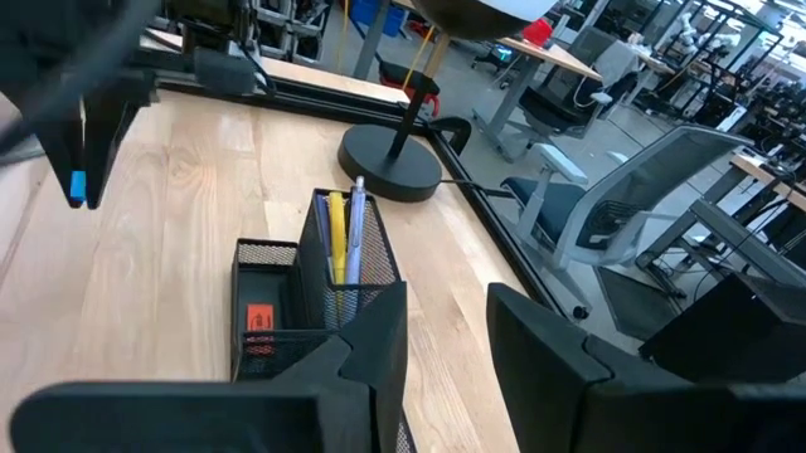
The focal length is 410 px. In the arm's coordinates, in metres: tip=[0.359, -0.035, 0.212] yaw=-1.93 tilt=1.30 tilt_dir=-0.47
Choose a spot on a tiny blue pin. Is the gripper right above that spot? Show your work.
Tiny blue pin: at (79, 175)
Where the gripper would land: below the picture
Gap right in the picture ≈ -0.173 m
Gap up in the picture ≈ 0.126 m
Picture right, in the arm's axes = (cos(yaw), sin(yaw)) = (cos(-1.93), sin(-1.93)) = (-0.352, -0.936)
Picture up, in the arm's axes = (-sin(yaw), cos(yaw)) = (0.936, -0.352)
Move = gap right * picture right + gap up * picture up = -0.173 * (-0.352, -0.936) + 0.126 * (0.936, -0.352) = (0.179, 0.118) m
New position = tip + move = (0.359, -0.035) + (0.179, 0.118) = (0.538, 0.083) m
Length of the move = sqrt(0.179^2 + 0.118^2) = 0.214 m
Lined up (within 0.02 m)? 0.214 >= 0.02, so no
